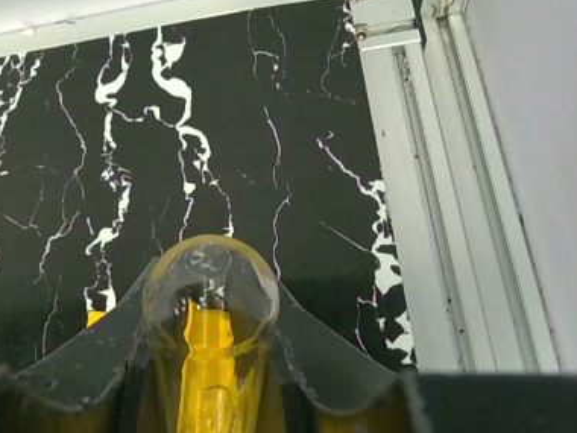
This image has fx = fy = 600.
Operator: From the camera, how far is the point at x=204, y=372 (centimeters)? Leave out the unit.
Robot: 10.8
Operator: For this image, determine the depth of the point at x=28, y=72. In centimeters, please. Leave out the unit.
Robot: 38.5
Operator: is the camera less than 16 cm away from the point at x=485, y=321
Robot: Nope
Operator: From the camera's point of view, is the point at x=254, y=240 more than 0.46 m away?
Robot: Nope
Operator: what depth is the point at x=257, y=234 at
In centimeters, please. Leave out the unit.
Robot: 33.4
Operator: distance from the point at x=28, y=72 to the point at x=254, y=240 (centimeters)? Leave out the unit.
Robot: 20.1
